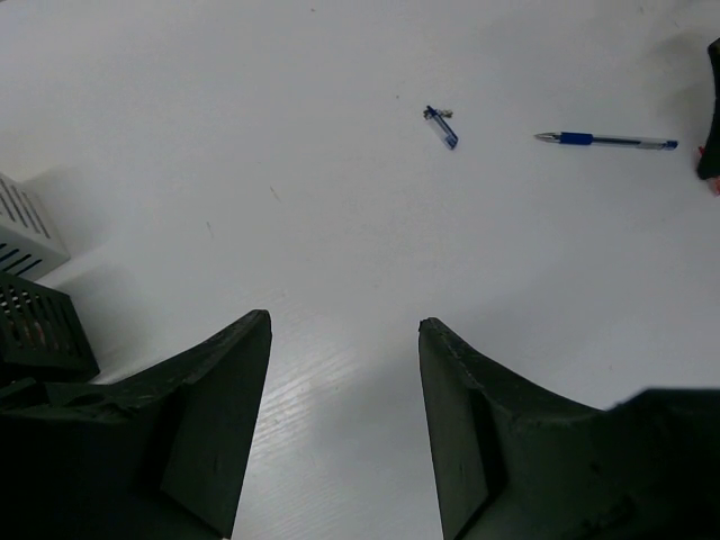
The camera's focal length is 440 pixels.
Q1. Along the approach vector, what's the offset from the TCP to the white slotted box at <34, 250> (mm)?
A1. 145mm

Q2. How far is the blue pen at <581, 140> from the end effector fingertips (mm)?
A2. 373mm

Q3. Where is the white slotted box left-right relative to the gripper fingers, and how far (mm)?
A3. 248mm to the left

